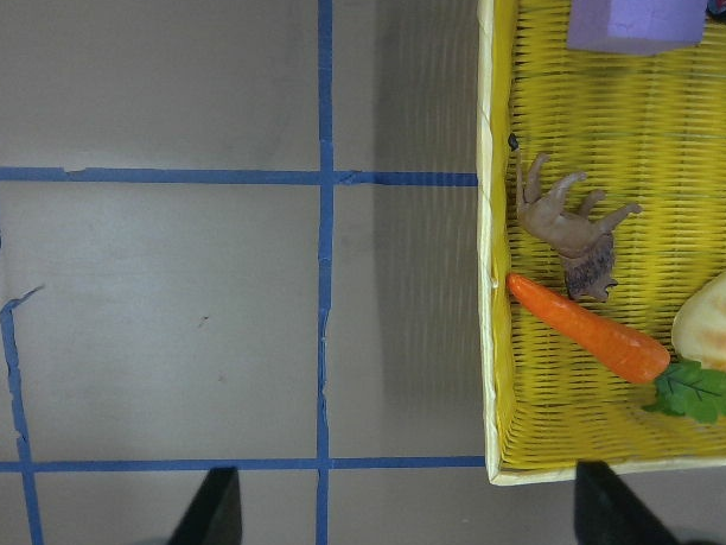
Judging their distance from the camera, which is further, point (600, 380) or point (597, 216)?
point (600, 380)

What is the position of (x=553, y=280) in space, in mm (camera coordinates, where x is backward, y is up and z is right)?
(-420, -6, 145)

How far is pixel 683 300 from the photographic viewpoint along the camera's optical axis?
431 millimetres

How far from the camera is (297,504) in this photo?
1.537 feet

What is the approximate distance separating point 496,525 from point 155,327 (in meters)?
0.337

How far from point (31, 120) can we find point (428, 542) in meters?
0.462

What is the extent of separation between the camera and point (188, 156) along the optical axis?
0.396 meters

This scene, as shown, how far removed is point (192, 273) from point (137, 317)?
0.057 meters

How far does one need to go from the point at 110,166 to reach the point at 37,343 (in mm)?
152

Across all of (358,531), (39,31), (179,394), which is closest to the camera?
(39,31)

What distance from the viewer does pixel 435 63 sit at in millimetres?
390

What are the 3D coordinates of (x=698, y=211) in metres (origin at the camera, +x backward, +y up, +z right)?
(-0.418, 0.046, 0.254)

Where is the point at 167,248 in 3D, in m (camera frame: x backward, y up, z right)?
(-0.411, 0.018, -0.146)

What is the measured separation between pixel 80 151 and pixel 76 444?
23.5 cm

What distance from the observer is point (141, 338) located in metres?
0.427

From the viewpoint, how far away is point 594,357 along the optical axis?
1.446 ft

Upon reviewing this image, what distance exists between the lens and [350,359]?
0.439 m

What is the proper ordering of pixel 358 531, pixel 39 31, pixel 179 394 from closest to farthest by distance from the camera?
pixel 39 31
pixel 179 394
pixel 358 531

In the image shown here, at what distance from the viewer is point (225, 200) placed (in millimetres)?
405

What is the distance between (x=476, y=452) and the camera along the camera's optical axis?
1.525ft

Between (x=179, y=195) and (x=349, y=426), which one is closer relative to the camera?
(x=179, y=195)

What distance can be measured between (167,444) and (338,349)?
0.162m

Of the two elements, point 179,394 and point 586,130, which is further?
point 179,394
